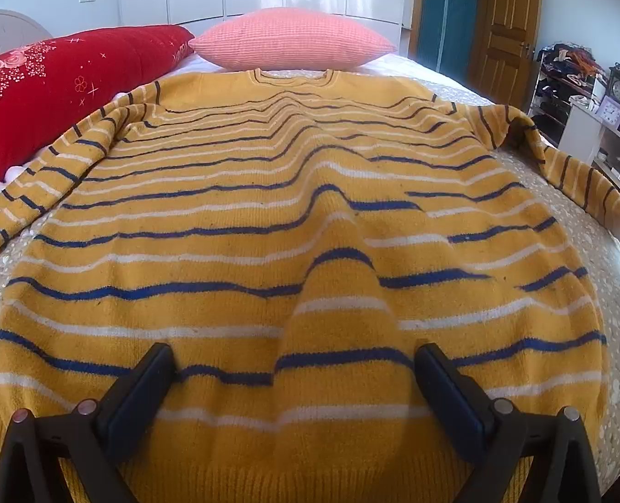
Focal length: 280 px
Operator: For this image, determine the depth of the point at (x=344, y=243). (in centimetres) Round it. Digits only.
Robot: 10
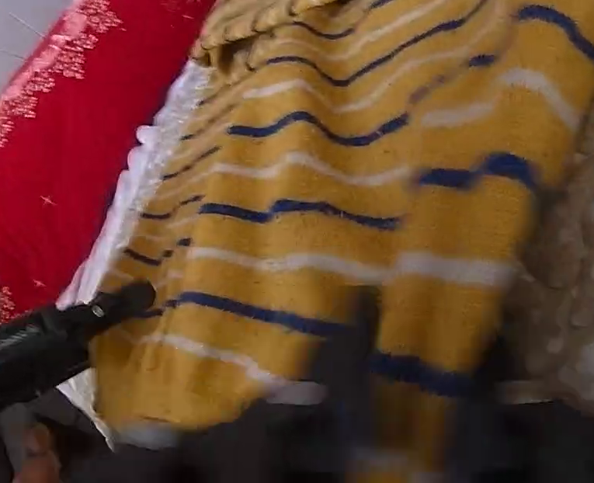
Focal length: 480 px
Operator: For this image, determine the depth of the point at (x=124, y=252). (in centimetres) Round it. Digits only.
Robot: 35
